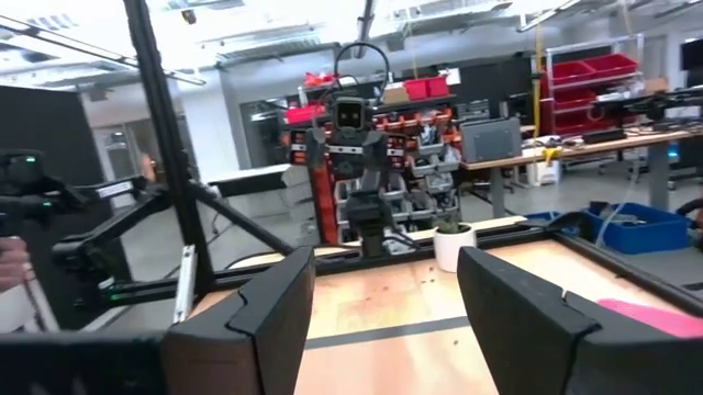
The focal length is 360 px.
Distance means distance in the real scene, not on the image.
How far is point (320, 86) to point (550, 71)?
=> 289 centimetres
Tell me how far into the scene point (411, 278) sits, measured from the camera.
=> 65 centimetres
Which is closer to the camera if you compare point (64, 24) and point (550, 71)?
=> point (64, 24)
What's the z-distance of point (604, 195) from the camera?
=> 342 centimetres
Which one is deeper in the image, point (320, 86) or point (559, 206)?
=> point (320, 86)
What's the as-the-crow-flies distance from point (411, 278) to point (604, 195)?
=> 363 centimetres
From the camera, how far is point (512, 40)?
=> 470 centimetres
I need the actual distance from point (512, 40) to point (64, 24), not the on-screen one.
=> 515 centimetres
